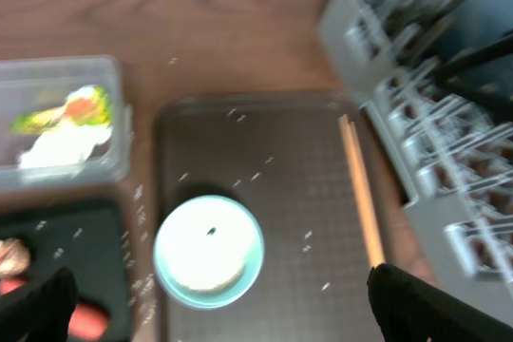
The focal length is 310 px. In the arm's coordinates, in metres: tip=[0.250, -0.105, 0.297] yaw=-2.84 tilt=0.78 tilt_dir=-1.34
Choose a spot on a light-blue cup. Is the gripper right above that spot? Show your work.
Light-blue cup: pixel (205, 300)
Spot straight below the gripper: (206, 274)
Gap right in the picture ≈ 0.000 m
Gap up in the picture ≈ -0.028 m
Picture right, in the arm's axes = (cos(yaw), sin(yaw)) = (cos(-2.84), sin(-2.84)) = (-0.955, -0.297)
Picture up, in the arm's axes = (-sin(yaw), cos(yaw)) = (0.297, -0.955)
Move = gap right × picture right + gap up × picture up = 0.000 × (-0.955, -0.297) + (-0.028) × (0.297, -0.955) = (-0.008, 0.027) m
Goal = tip + move = (0.250, -0.105) + (-0.008, 0.027) = (0.242, -0.078) m
Distance to move = √((-0.008)² + 0.027²) = 0.028 m
Lined up (within 0.02 m)? 0.028 ≥ 0.02, so no
